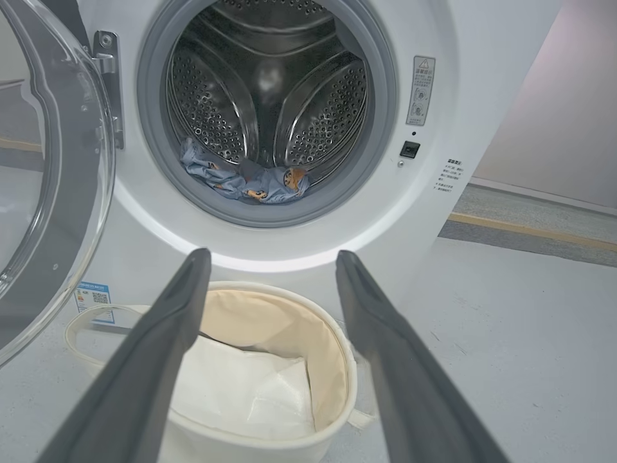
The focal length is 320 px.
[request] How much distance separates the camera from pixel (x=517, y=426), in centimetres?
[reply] Estimated at 67.2 cm.
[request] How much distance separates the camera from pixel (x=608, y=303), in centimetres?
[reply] Estimated at 114.9 cm.
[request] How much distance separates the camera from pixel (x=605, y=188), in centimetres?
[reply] Estimated at 155.9 cm.
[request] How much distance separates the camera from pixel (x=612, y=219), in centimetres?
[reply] Estimated at 156.1 cm.
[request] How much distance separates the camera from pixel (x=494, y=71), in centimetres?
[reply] Estimated at 37.3 cm.
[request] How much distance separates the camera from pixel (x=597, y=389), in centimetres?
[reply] Estimated at 80.8 cm.
